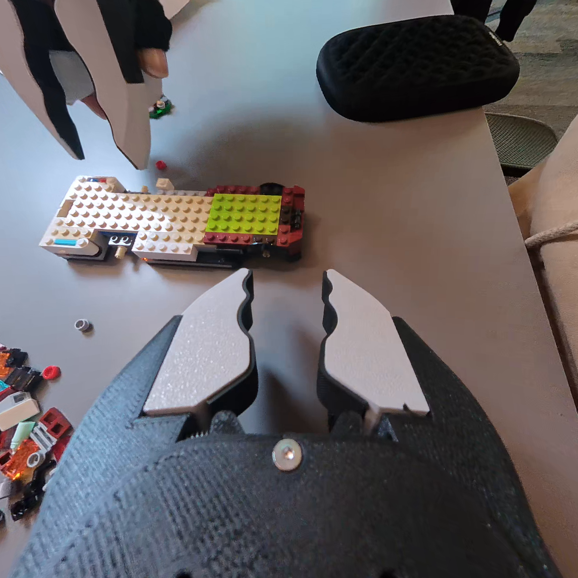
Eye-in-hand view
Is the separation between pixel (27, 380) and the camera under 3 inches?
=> no
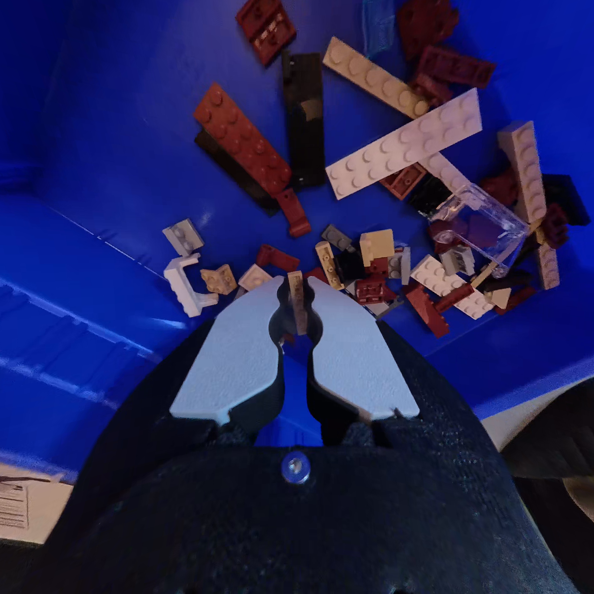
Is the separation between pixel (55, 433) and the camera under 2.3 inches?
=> no
